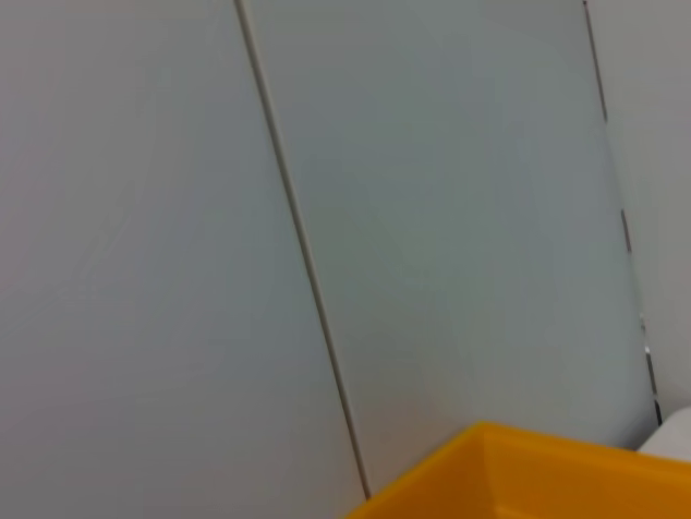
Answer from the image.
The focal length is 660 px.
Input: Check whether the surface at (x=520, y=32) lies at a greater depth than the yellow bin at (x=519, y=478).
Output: yes
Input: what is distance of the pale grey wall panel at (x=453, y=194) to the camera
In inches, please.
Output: 19.1 in
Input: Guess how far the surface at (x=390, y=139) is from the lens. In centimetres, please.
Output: 44.0 cm
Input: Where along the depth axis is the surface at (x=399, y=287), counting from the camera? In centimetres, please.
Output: 44.1 cm
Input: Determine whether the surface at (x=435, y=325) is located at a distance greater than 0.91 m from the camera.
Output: no
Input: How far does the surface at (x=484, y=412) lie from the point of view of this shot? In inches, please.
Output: 19.7 in
